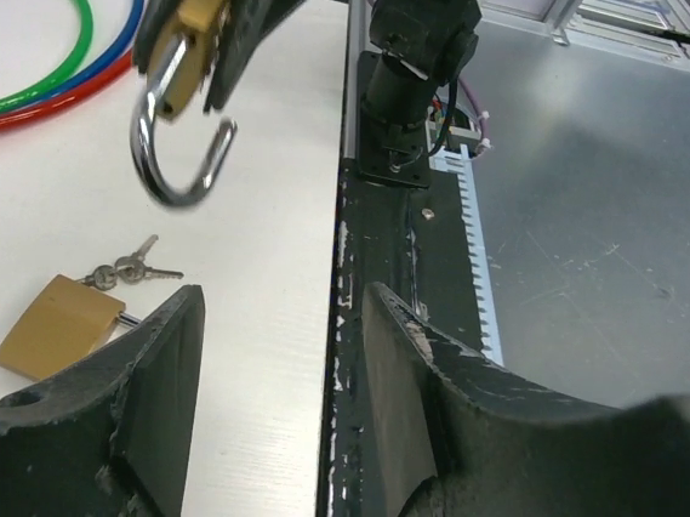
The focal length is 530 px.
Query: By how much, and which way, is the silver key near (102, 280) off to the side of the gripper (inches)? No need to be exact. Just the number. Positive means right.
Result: -5
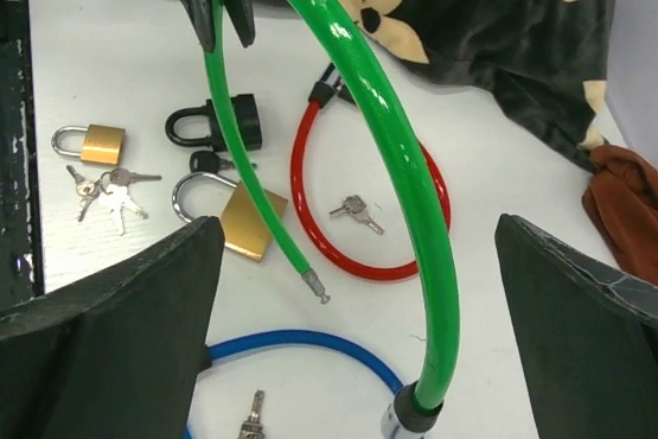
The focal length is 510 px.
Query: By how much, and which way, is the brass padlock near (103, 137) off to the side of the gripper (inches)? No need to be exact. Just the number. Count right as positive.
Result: -9
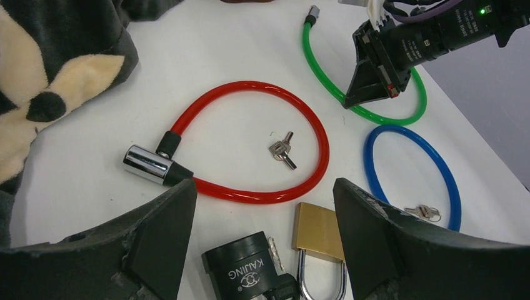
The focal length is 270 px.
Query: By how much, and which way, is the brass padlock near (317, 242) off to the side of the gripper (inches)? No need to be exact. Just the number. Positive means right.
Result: +2
